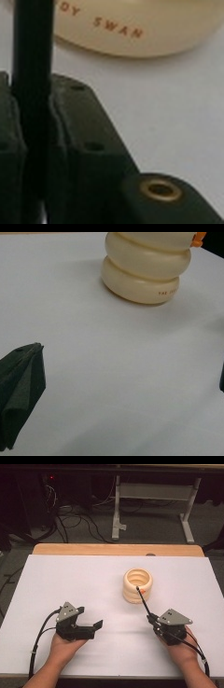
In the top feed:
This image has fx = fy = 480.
The point at 85,214 sits 7.8 centimetres from the camera.
From the point at 116,7 to the point at 120,85 it is 3.1 centimetres.
When the point at 14,165 and the point at 116,7 are compared by distance to the camera, the closer is the point at 14,165.
From where the picture was taken, the point at 189,134 is about 18.1 centimetres away.
Relative to the camera, the point at 36,3 sits at a depth of 7.2 centimetres.
From the lens, the point at 216,5 is about 18.7 centimetres away.
Between the point at 216,5 and the point at 85,214, the distance is 12.9 centimetres.
